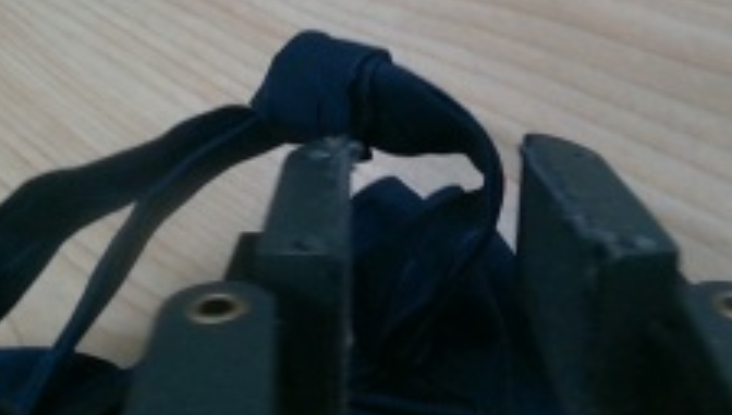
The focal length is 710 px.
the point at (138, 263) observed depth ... 13.6 cm.
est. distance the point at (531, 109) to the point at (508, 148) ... 1.6 cm.
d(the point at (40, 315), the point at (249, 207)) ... 4.4 cm.
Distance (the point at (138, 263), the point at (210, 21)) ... 7.7 cm.
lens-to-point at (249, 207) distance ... 14.1 cm.
